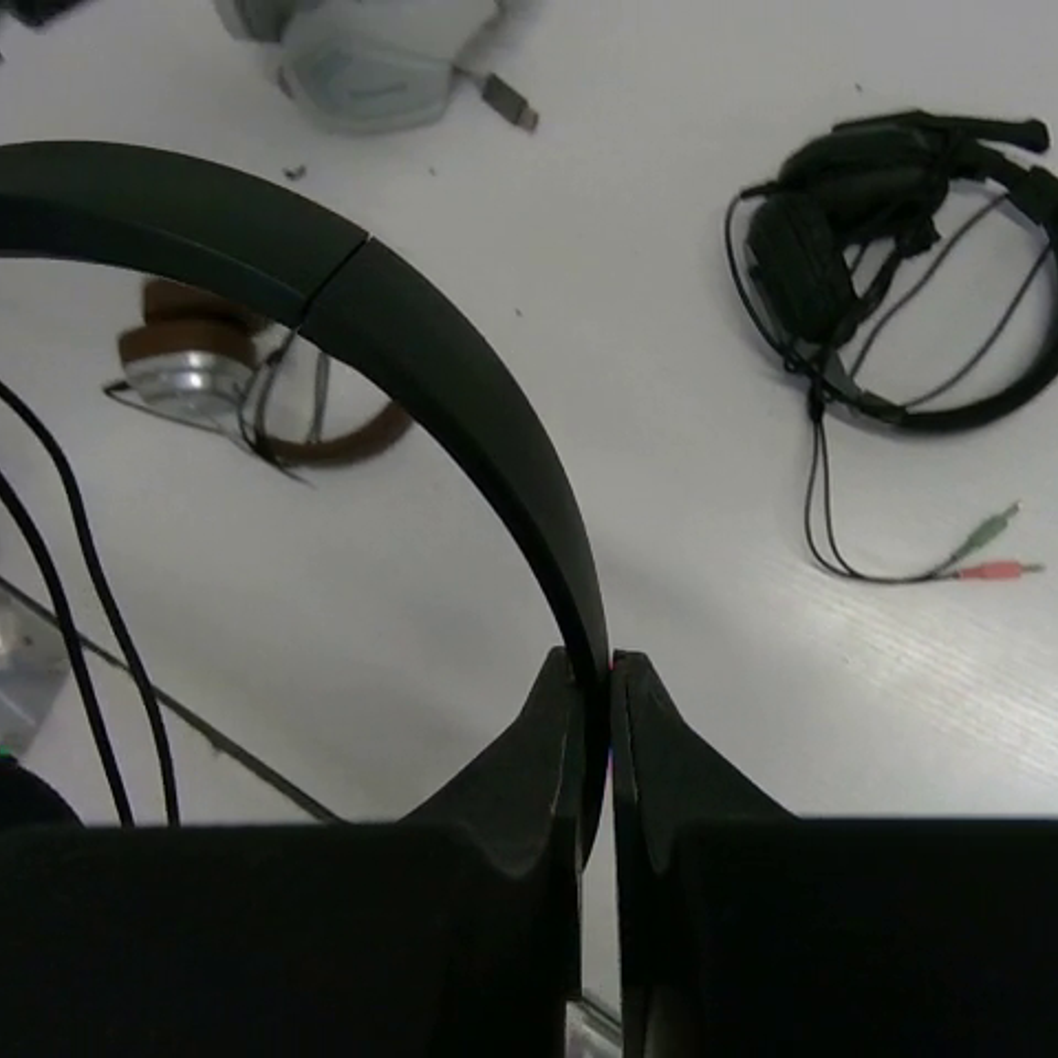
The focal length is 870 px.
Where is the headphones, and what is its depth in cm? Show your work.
Position in the image: (871, 181)
Edge pixels: (855, 122), (984, 424)
Apparent size = sqrt((984 - 855)^2 + (424 - 122)^2) = 328 px
Real size ≈ 17.4 cm
Depth = focal length * real size / apparent size = 870 * 17.4 / 328 = 46.2 cm
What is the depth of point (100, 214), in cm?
8.8
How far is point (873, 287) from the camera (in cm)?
50.1
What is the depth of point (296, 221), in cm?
10.1
